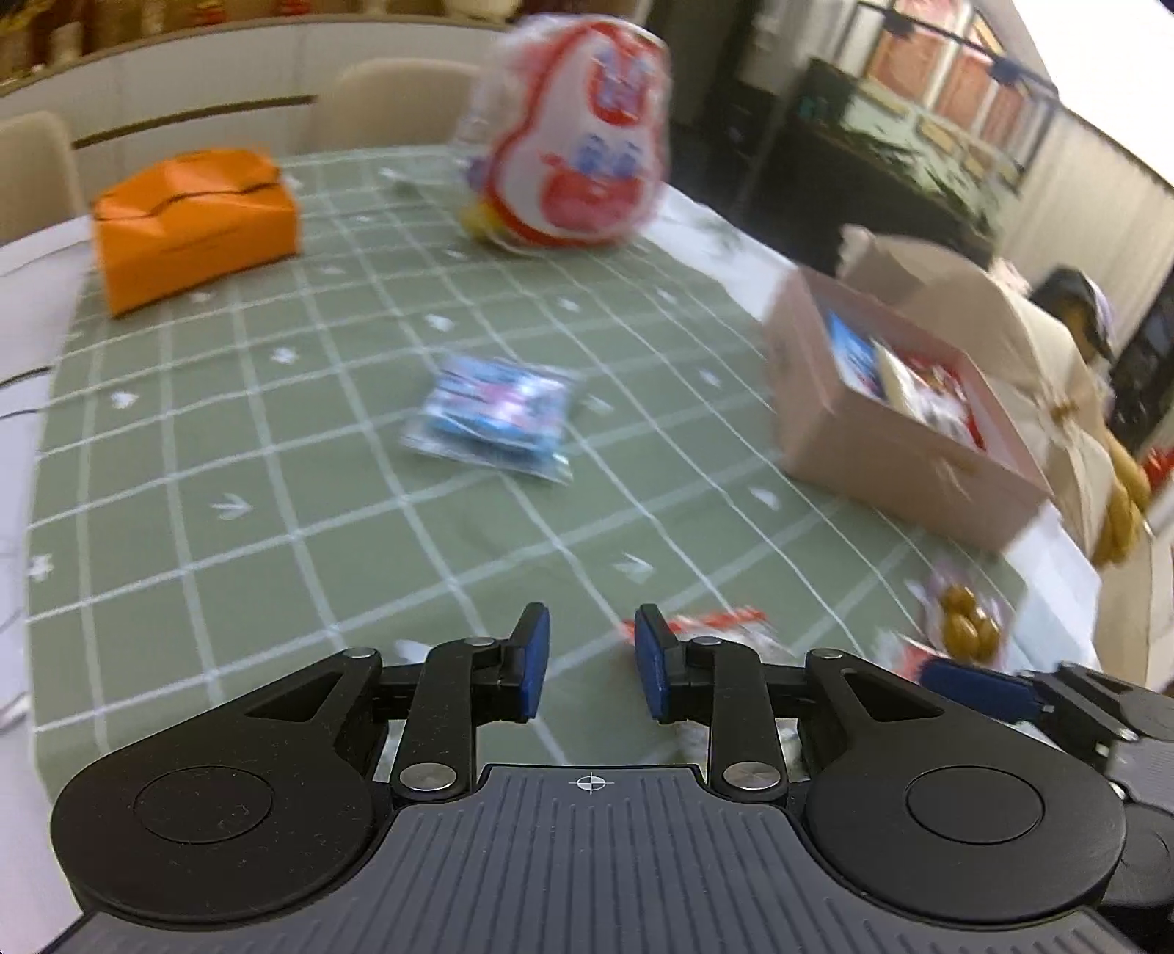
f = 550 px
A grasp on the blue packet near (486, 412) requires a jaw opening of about 6.9 cm.
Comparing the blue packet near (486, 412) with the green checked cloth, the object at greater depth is the blue packet.
